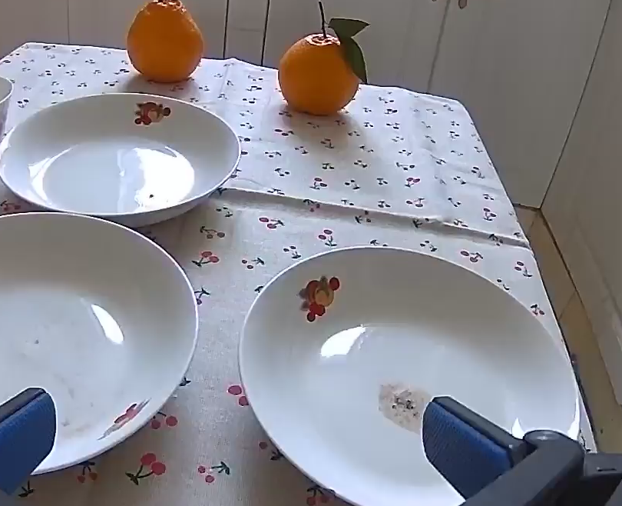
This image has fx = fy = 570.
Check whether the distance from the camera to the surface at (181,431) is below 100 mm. no
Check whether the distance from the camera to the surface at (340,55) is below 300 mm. no
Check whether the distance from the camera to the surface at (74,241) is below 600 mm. yes
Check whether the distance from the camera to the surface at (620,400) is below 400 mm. no
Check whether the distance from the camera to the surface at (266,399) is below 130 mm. no
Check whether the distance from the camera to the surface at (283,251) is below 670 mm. yes
